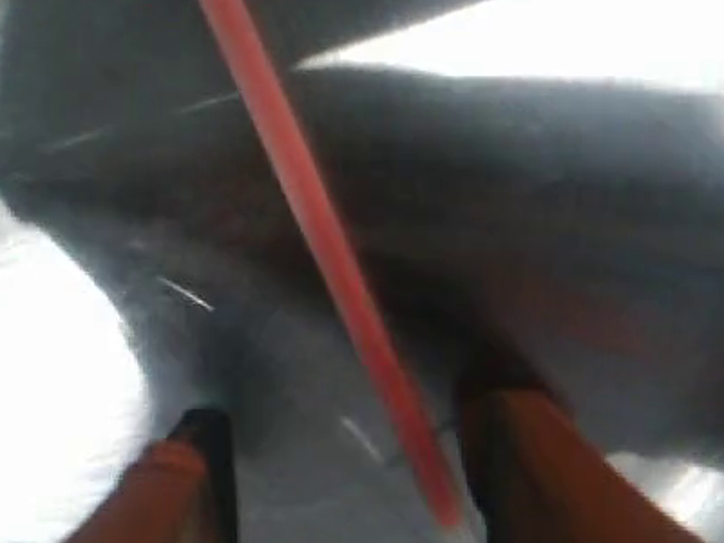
| measured distance the stick located at (x=294, y=183) to the surface at (x=686, y=19) | 5.0 centimetres |
| the surface at (x=64, y=46) camera distance | 10.2 centimetres |
| camera-to-stick located at (x=294, y=183) distance | 10.9 centimetres |
| sensor-to-surface at (x=686, y=19) distance | 10.4 centimetres |
| camera range to the surface at (x=165, y=17) | 10.2 centimetres |
| the surface at (x=55, y=171) to the surface at (x=487, y=422) straight line | 6.2 centimetres |
